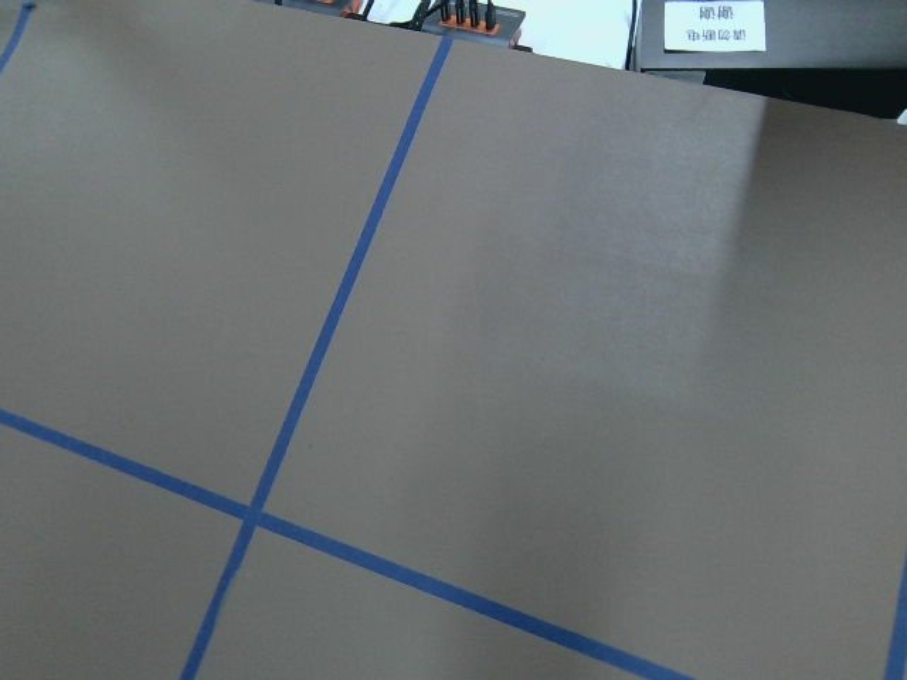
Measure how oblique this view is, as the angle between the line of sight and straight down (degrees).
About 18 deg.
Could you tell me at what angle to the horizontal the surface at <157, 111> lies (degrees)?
About 0 deg.
